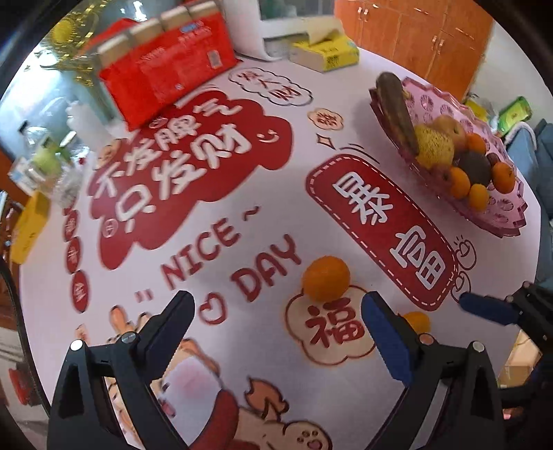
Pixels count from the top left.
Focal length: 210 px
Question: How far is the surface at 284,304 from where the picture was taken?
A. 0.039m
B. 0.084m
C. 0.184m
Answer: C

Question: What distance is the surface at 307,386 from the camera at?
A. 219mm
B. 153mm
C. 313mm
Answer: B

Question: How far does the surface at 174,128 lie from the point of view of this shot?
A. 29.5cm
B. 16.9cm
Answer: A

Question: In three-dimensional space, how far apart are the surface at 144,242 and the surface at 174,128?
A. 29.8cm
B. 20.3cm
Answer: B

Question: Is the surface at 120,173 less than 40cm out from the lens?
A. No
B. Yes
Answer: B

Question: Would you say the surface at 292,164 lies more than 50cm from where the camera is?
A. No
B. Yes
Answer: A

